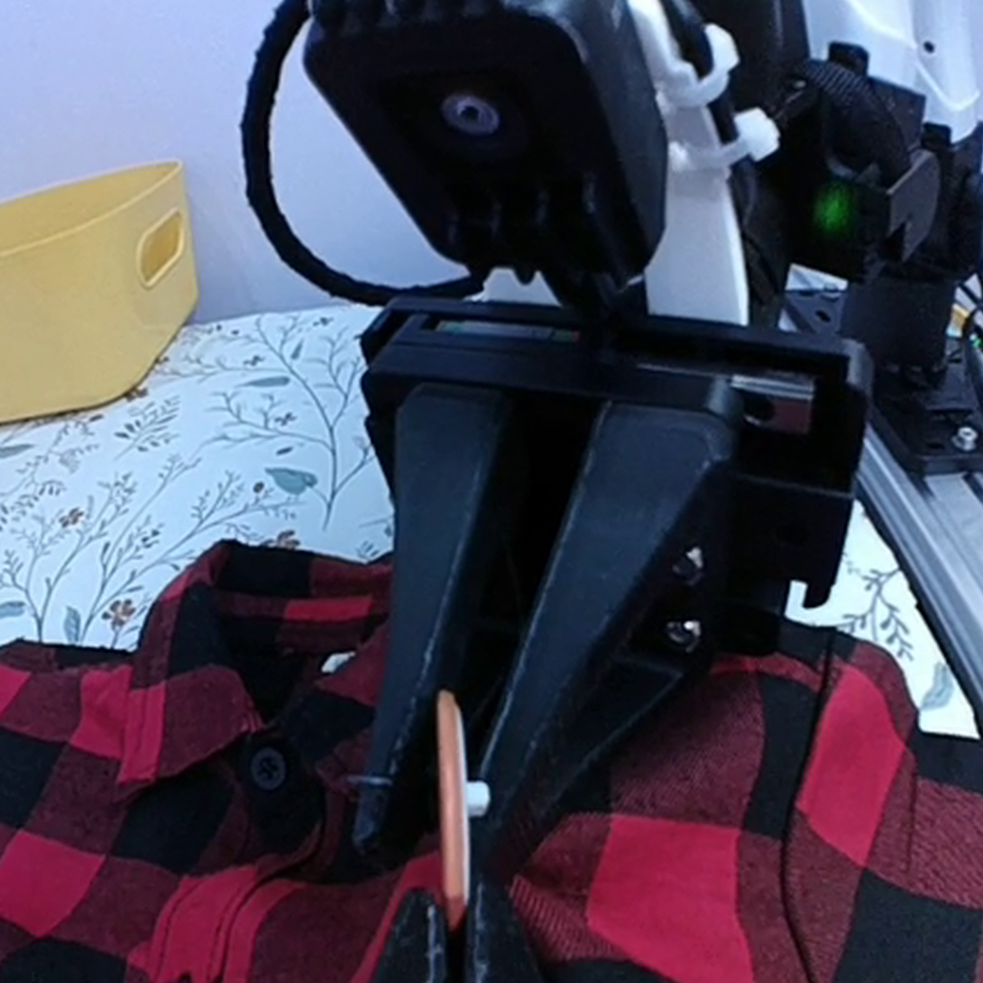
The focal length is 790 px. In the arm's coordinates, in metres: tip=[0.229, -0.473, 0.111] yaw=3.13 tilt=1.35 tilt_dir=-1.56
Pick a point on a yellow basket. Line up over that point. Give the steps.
Yellow basket: at (26, 309)
Spot straight below the gripper: (454, 916)
Gap right in the picture ≈ -0.251 m
Gap up in the picture ≈ 0.348 m
Picture right, in the arm's axes = (cos(yaw), sin(yaw)) = (cos(3.13), sin(3.13)) = (-1.000, 0.012)
Picture up, in the arm's axes = (-sin(yaw), cos(yaw)) = (-0.012, -1.000)
Move = gap right * picture right + gap up * picture up = -0.251 * (-1.000, 0.012) + 0.348 * (-0.012, -1.000) = (0.247, -0.351) m
New position = tip + move = (0.229, -0.473) + (0.247, -0.351) = (0.476, -0.824) m
Distance to move = sqrt(0.247^2 + (-0.351)^2) = 0.429 m
Lined up before the move (within 0.02 m)? 0.429 >= 0.02, so no
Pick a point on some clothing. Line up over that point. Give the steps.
Clothing: at (26, 862)
Spot straight below the gripper: (454, 916)
Gap right in the picture ≈ -0.148 m
Gap up in the picture ≈ 0.055 m
Picture right, in the arm's axes = (cos(yaw), sin(yaw)) = (cos(3.13), sin(3.13)) = (-1.000, 0.012)
Picture up, in the arm's axes = (-sin(yaw), cos(yaw)) = (-0.012, -1.000)
Move = gap right * picture right + gap up * picture up = -0.148 * (-1.000, 0.012) + 0.055 * (-0.012, -1.000) = (0.147, -0.057) m
New position = tip + move = (0.229, -0.473) + (0.147, -0.057) = (0.376, -0.530) m
Distance to move = sqrt(0.147^2 + (-0.057)^2) = 0.158 m
Lined up before the move (within 0.02 m)? 0.158 >= 0.02, so no
